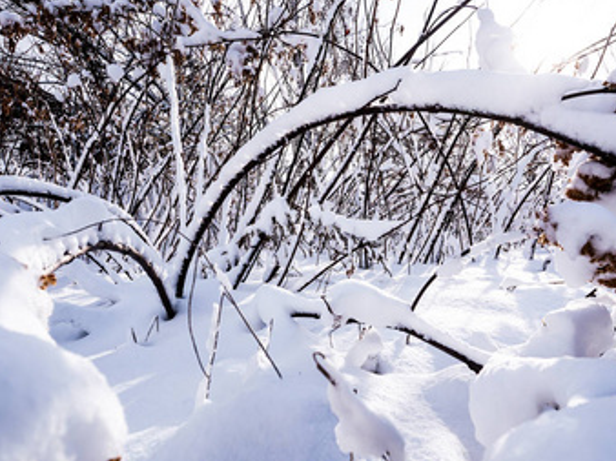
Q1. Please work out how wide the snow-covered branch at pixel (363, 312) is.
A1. That'd be about 0.074 meters.

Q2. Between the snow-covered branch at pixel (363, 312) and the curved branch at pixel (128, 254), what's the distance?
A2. The distance is about 0.505 meters.

